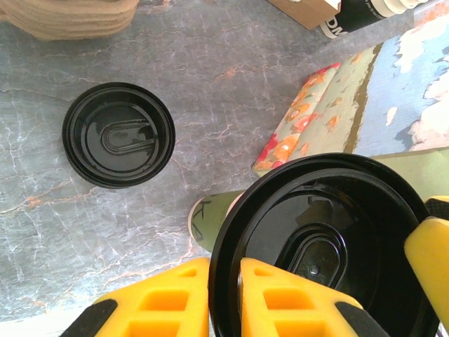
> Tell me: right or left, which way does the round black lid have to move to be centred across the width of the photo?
right
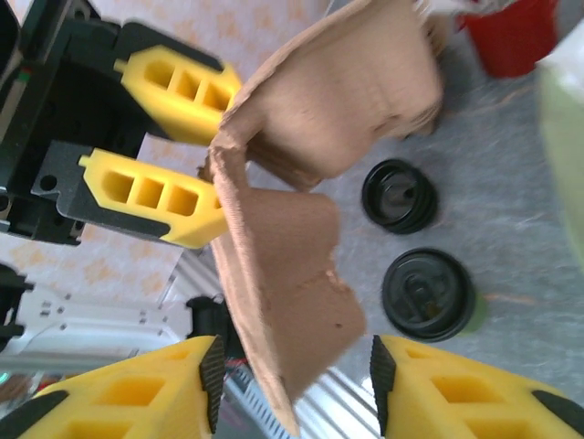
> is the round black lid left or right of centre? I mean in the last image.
right
